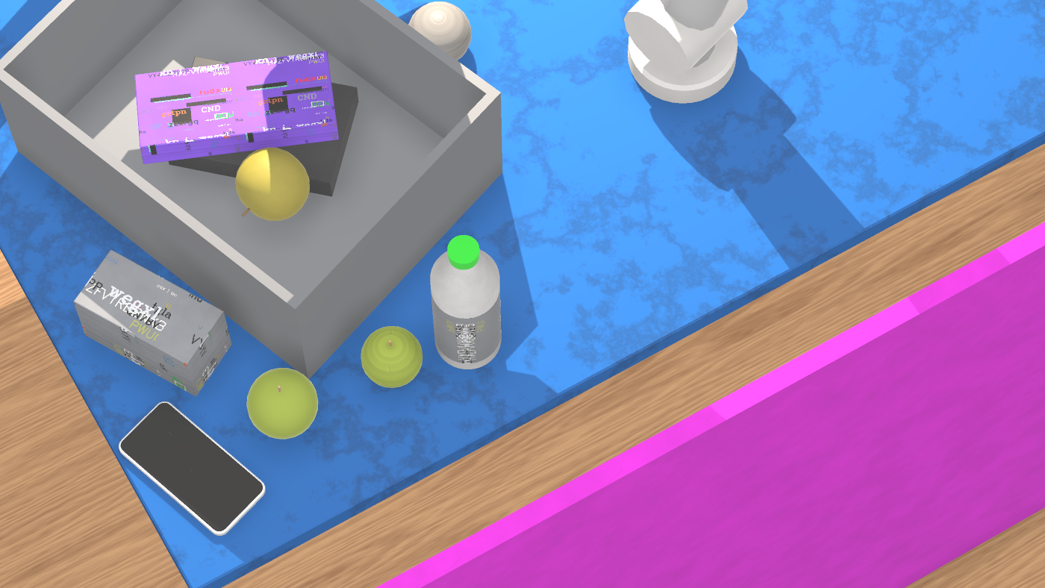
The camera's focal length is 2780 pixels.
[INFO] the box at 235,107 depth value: 9 feet.
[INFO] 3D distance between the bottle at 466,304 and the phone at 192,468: 1 foot.
